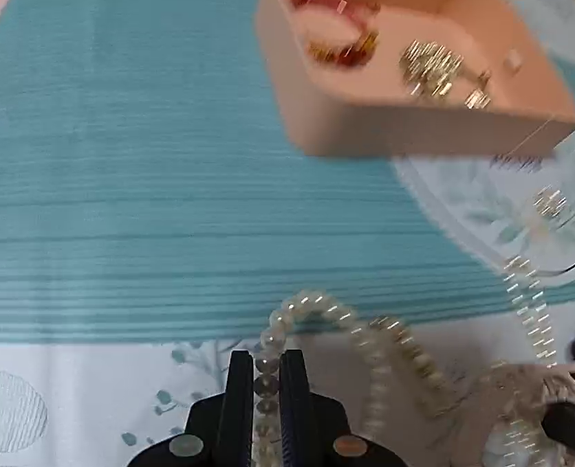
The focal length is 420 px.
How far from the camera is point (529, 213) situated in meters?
0.229

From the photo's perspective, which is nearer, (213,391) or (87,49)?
(213,391)

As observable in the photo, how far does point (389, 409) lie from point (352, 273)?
6.1 centimetres

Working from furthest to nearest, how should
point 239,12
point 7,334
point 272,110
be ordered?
point 239,12 > point 272,110 > point 7,334

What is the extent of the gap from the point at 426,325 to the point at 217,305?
9.5cm

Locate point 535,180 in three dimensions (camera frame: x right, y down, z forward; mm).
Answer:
(163, -36, 242)

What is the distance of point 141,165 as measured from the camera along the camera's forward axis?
0.179 m

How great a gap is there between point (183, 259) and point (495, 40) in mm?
262

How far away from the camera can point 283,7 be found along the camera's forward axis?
17.6cm

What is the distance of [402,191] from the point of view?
208 mm

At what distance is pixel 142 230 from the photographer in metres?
0.168

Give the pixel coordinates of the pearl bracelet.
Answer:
(317, 307)

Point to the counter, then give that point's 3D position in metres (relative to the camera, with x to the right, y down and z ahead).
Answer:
(122,176), at (-0.072, -0.026, 0.175)

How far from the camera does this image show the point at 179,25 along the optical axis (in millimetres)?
218

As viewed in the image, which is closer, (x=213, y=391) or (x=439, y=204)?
(x=213, y=391)

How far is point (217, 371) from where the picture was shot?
6.07 inches

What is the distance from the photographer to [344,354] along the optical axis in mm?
169

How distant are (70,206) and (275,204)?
9.0cm

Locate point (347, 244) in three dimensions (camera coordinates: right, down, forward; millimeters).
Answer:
(27, 5, 189)
